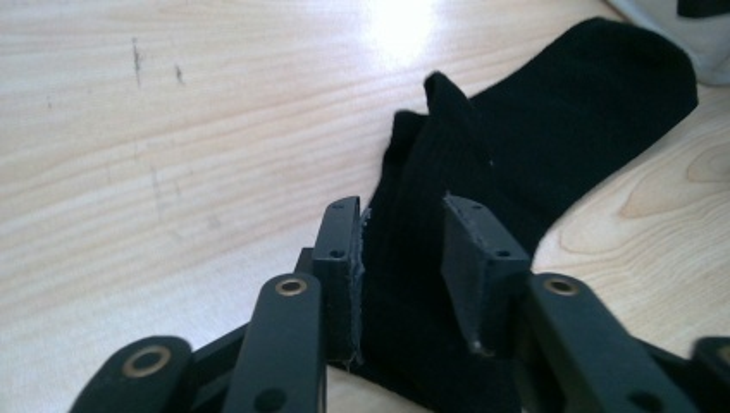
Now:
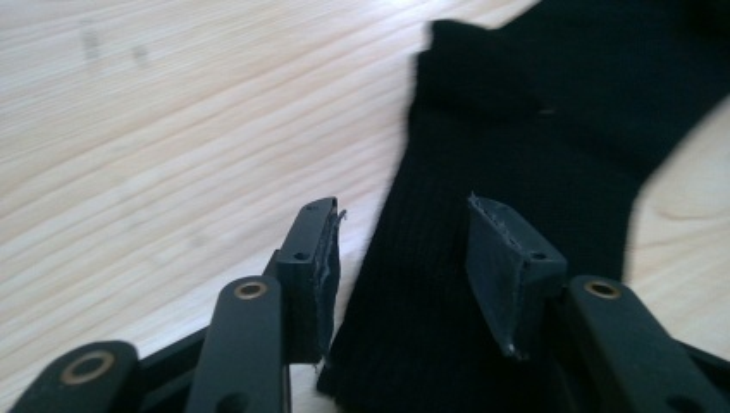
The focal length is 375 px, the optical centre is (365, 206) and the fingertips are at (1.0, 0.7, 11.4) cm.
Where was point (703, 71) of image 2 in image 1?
[599, 153]
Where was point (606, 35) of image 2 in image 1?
[539, 118]
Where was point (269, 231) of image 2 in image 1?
[273, 224]
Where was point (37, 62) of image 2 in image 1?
[90, 65]
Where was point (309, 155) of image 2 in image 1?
[310, 171]
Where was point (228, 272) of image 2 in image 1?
[237, 250]
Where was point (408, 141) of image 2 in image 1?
[383, 173]
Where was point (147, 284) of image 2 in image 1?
[170, 252]
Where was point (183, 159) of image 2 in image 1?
[208, 160]
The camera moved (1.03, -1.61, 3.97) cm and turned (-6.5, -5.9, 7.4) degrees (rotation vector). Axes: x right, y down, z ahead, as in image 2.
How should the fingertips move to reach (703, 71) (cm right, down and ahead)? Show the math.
Same point in image 1: (599, 153)
Lens distortion: small
Without the rotation = (599, 153) rotated by (6.5, 5.9, -7.4) degrees = (652, 67)
Parallax in x = 652 − 703 = -51 px
Pixels from centre = 652 − 365 = 287 px
Depth = (focal length × move right − pixels from centre × move ahead) / parallax = (375 × 1.03 − 287 × 3.97) / (-51) = (386.25 − 1139.39) / (-51) = -753.14 / (-51) = 14.8 cm
Right of the camera ≈ 13.5 cm
Down from the camera ≈ -5.4 cm
Offset = (right, down, depth) − fingertips = (13.5, -5.4, 14.8) − (1.0, 0.7, 11.4) = (12.5, -6.1, 3.4) cm
Between the fingers? no
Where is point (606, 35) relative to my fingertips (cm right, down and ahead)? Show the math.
Same point in image 1: (539, 118)
Lens distortion: small
Without the rotation = (539, 118) rotated by (6.5, 5.9, -7.4) degrees = (579, 39)
Parallax in x = 579 − 606 = -27 px
Pixels from centre = 579 − 365 = 214 px
Depth = (focal length × move right − pixels from centre × move ahead) / parallax = (375 × 1.03 − 214 × 3.97) / (-27) = (386.25 − 849.58) / (-27) = -463.33 / (-27) = 17.2 cm
Right of the camera ≈ 11.2 cm
Down from the camera ≈ -8.0 cm
Offset = (right, down, depth) − fingertips = (11.2, -8.0, 17.2) − (1.0, 0.7, 11.4) = (10.2, -8.7, 5.8) cm
Between the fingers? no
